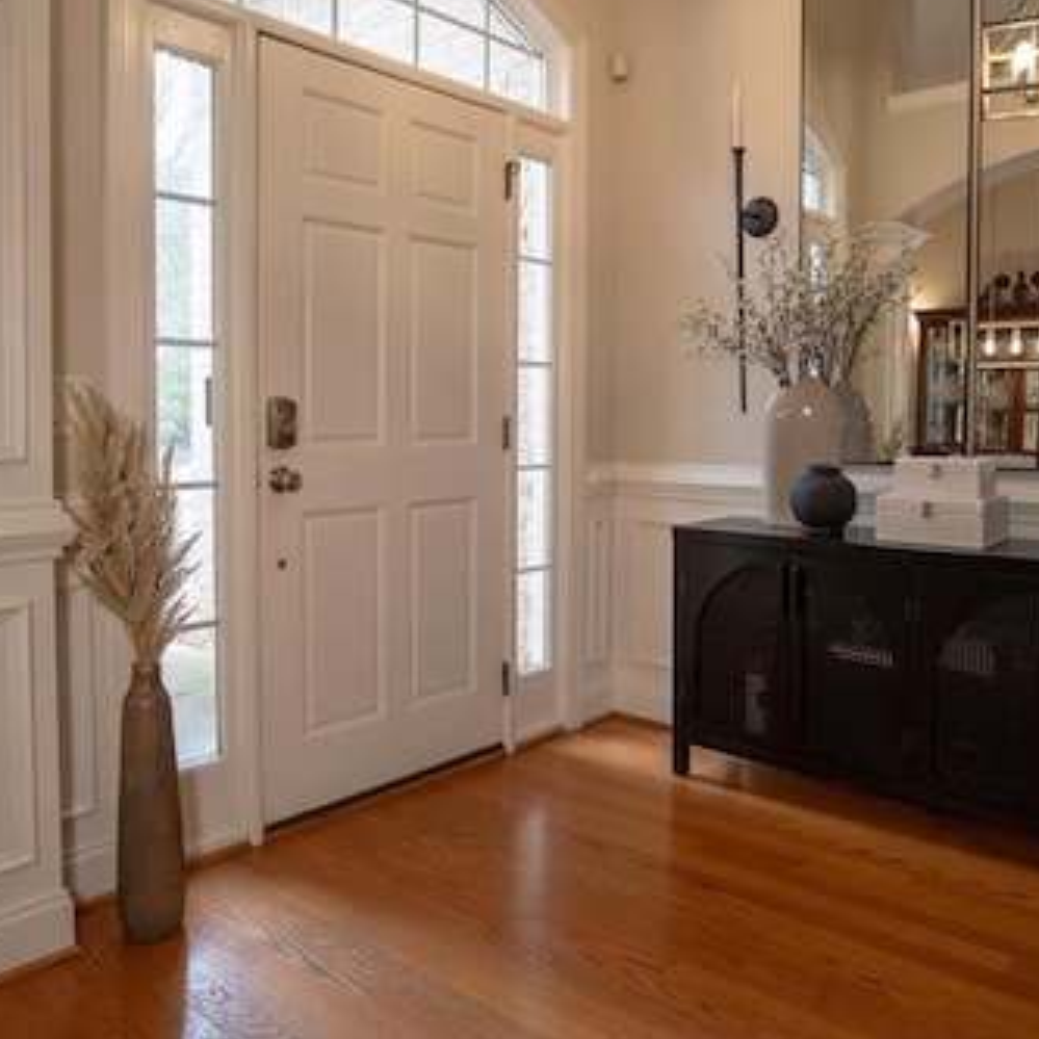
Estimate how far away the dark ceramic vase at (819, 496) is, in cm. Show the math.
Endpoints: (825, 463), (825, 536)
Physical size: about 21.4 cm
Size in the image = 536 - 463 = 73 px
Focal length: about 1060 px
Depth = focal length * physical size / size in the image = 1060 * 21.4 / 73 = 310.7 cm
